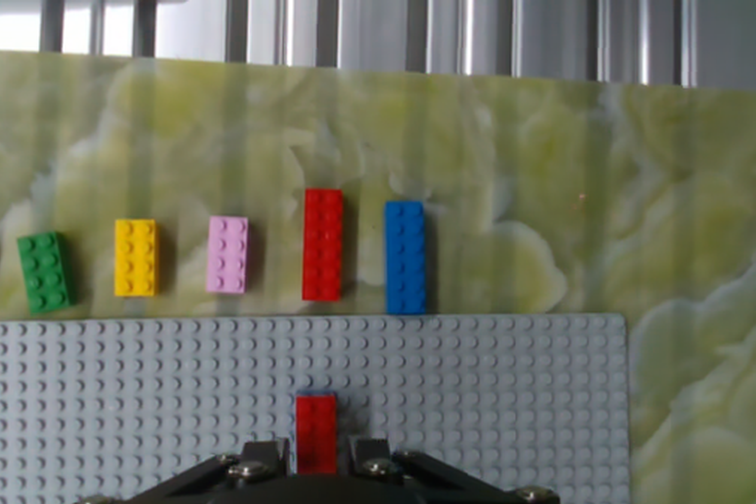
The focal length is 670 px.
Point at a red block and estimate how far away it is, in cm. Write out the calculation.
Position in the image: (321, 199)
Endpoints: (321, 300), (324, 189)
Size in the image = sqrt((324 - 321)^2 + (300 - 189)^2) = 111 px
Physical size ≈ 4.5 cm
Distance from the camera = focal length * physical size / size in the image = 670 * 4.5 / 111 = 27.2 cm
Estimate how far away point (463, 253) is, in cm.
28.8
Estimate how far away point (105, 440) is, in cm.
27.7
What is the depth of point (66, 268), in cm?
27.6
